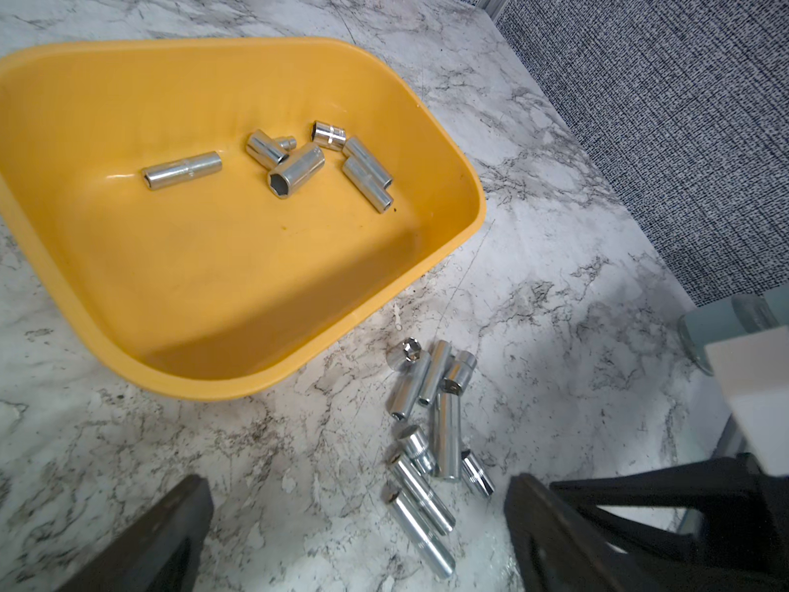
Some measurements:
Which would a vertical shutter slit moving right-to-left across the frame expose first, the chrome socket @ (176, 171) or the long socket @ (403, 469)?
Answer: the long socket
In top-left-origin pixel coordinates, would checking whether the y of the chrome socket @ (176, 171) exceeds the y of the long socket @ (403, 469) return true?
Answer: no
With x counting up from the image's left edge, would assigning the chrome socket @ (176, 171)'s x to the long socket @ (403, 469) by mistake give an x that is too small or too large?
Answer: too small
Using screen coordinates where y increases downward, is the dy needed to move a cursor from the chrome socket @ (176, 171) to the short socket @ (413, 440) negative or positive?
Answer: positive
